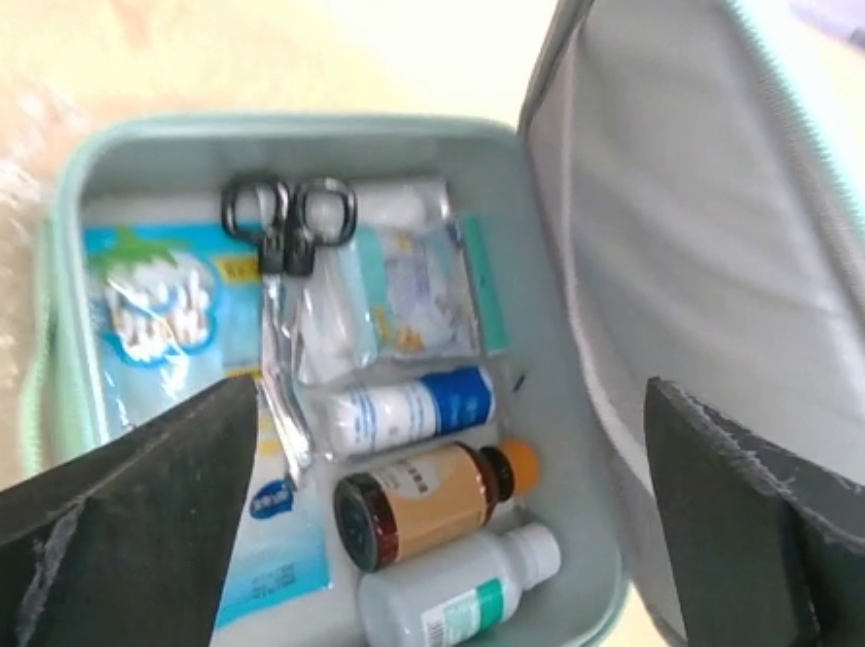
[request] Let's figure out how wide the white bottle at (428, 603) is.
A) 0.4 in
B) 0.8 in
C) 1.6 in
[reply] C
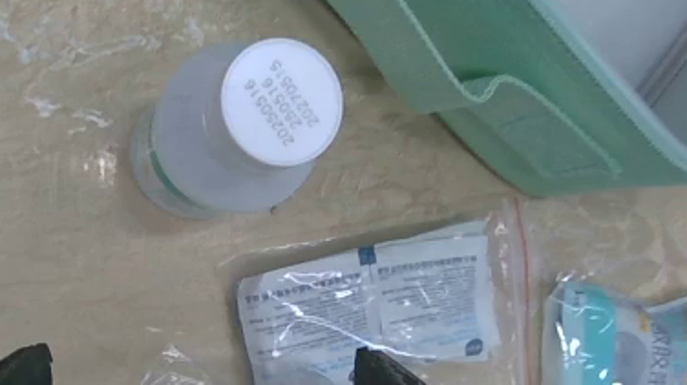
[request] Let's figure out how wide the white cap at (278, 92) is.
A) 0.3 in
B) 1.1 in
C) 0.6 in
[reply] B
